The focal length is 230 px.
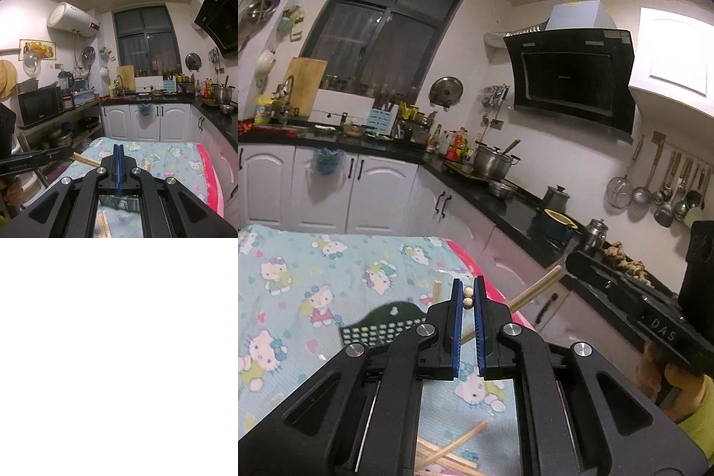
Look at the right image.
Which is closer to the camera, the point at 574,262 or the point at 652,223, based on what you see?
the point at 574,262

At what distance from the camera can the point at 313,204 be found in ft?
3.738

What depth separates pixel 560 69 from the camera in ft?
3.120

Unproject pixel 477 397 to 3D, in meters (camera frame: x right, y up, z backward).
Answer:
(0.007, -0.308, -0.355)

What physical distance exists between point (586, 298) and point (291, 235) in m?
0.879

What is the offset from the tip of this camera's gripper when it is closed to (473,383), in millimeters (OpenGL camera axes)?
(5, -258, -255)

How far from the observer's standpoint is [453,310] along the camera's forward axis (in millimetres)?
93

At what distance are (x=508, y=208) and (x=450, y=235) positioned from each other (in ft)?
1.041

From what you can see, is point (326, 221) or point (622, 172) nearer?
point (622, 172)

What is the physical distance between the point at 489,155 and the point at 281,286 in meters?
1.184

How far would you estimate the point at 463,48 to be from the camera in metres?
1.520

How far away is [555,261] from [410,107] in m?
1.656

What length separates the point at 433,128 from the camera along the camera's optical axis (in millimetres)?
1784

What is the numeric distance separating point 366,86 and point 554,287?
1.942m

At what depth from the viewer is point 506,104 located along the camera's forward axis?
62.43 inches

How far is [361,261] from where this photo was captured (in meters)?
0.572

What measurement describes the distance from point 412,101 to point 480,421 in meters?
2.053

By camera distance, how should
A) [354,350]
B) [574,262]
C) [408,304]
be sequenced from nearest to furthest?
[354,350] < [574,262] < [408,304]

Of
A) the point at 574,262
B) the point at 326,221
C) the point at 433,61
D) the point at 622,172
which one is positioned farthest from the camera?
the point at 433,61

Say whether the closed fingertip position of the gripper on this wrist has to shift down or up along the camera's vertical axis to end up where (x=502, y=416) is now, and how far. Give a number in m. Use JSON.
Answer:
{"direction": "down", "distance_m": 0.309}

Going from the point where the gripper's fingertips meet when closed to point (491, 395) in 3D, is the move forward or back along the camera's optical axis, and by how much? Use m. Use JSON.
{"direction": "forward", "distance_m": 0.238}

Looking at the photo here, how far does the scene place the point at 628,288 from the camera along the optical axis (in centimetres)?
13.0

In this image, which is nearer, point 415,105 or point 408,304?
point 408,304

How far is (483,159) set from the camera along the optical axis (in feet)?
4.151

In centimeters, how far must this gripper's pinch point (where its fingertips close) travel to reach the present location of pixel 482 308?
4.0

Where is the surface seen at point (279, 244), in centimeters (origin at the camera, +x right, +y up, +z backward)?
(-55.0, -2.1, -45.5)

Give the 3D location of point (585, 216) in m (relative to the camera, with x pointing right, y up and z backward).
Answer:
(0.597, 0.116, -1.131)
